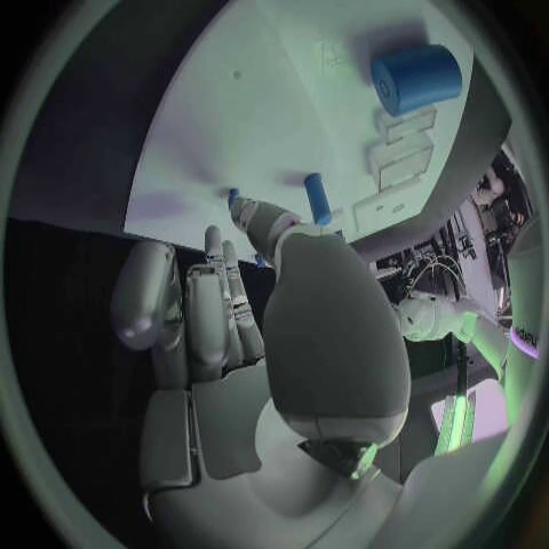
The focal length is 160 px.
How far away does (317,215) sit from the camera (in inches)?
5.15

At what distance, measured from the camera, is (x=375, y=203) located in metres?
0.189

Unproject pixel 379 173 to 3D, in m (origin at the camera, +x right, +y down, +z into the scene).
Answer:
(0.109, -0.081, 0.118)

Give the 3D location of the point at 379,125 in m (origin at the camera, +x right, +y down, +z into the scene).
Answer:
(0.093, -0.102, 0.087)

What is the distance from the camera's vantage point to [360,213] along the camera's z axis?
21.7 cm

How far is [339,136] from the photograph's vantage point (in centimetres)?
10.2

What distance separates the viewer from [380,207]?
20.3cm

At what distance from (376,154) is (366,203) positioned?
0.087 m

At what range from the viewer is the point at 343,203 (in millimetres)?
195

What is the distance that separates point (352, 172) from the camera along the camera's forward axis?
0.142 meters

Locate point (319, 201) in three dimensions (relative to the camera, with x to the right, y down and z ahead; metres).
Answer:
(0.045, -0.053, 0.130)

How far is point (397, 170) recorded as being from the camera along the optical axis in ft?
0.383

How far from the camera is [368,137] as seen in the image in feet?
0.331
